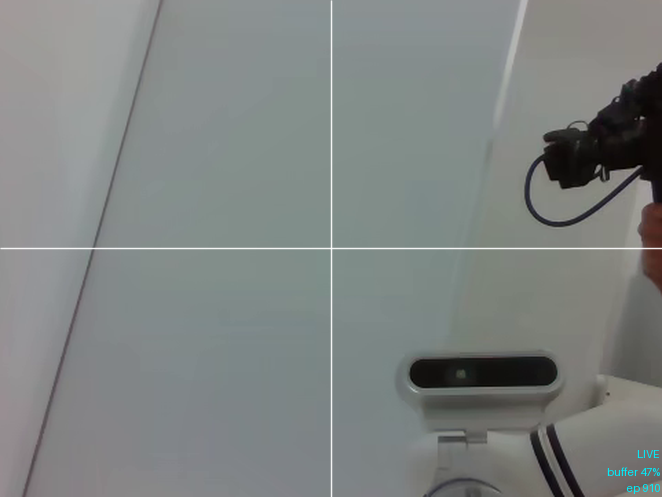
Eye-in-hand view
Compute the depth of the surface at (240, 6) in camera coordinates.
about 34.6 inches
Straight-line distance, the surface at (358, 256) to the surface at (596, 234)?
about 38.8 inches
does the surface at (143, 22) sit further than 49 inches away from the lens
no
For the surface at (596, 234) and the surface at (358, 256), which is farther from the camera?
the surface at (596, 234)
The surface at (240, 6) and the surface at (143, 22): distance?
about 4.0 inches
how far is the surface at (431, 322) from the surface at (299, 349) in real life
about 5.3 inches
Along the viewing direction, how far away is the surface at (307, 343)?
about 33.1 inches
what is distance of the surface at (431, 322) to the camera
about 32.5 inches
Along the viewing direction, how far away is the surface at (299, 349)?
about 33.1 inches
